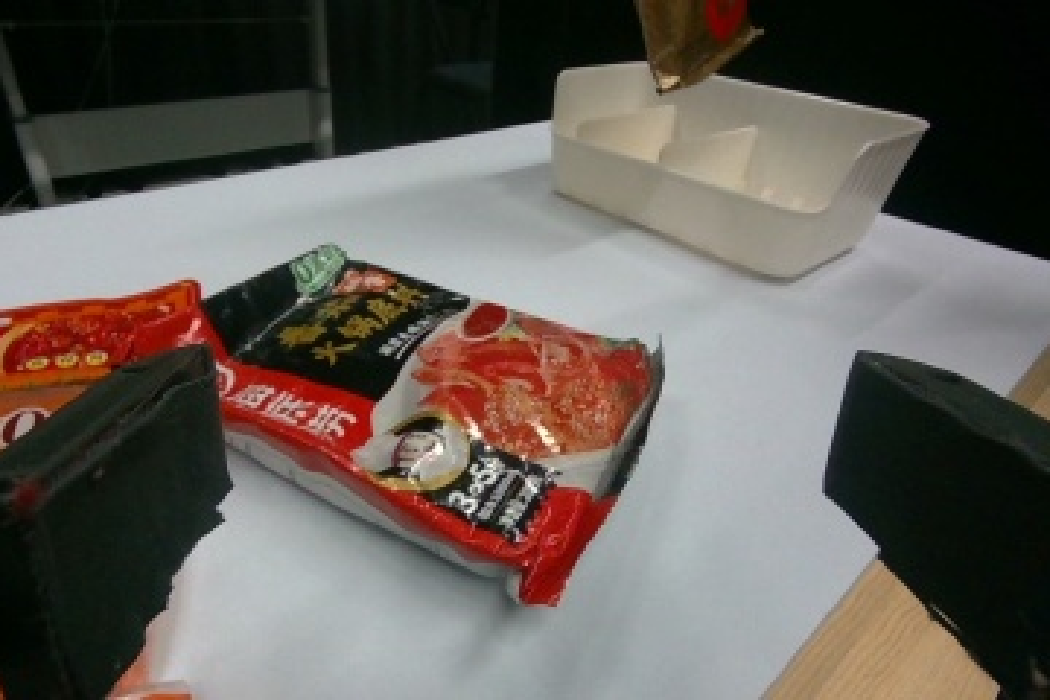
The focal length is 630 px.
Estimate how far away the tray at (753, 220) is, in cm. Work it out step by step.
True size ≈ 22.8 cm
Edges: (555, 135), (880, 204)
Size in pixels = sqrt((880 - 555)^2 + (204 - 135)^2) = 332 px
Depth = focal length * true size / size in pixels = 630 * 22.8 / 332 = 43.3 cm
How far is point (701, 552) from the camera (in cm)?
22.2
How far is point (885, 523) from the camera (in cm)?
8.1
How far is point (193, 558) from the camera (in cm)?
20.7
